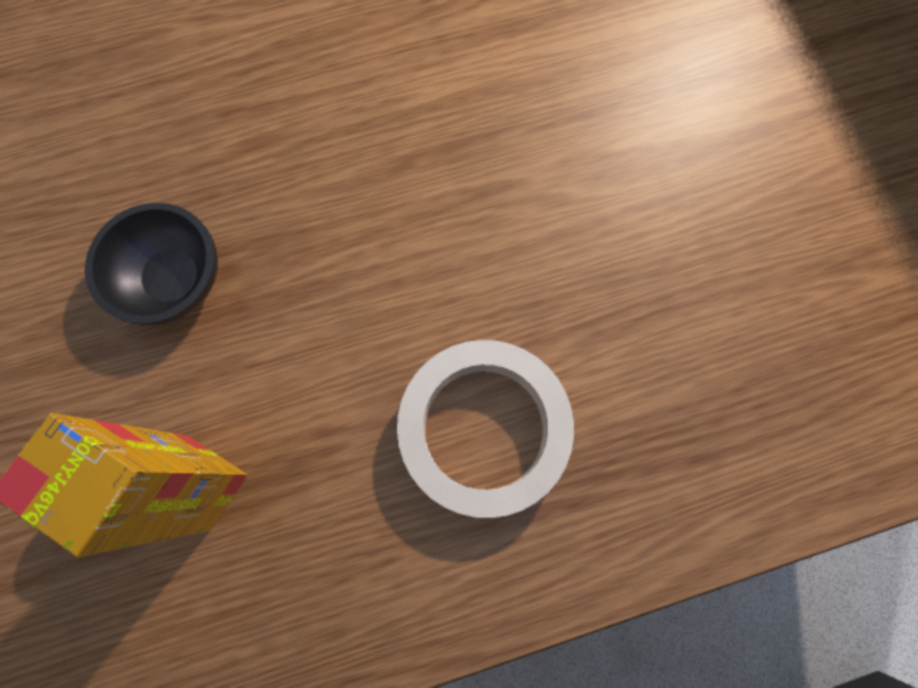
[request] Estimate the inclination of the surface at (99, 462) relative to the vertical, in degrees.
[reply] 90
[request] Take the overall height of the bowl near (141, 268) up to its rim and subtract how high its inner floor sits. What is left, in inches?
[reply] 1.0
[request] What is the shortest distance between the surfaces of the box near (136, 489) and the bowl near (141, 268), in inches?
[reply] 2.7
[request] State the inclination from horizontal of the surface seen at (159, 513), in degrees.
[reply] 90
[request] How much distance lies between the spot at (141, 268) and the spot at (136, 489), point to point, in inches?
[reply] 8.0
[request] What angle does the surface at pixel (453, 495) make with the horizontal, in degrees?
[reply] 0
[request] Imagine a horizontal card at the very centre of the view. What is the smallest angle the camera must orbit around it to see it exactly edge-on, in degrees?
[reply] 77
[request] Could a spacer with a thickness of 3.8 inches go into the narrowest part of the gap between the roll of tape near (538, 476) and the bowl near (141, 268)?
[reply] yes
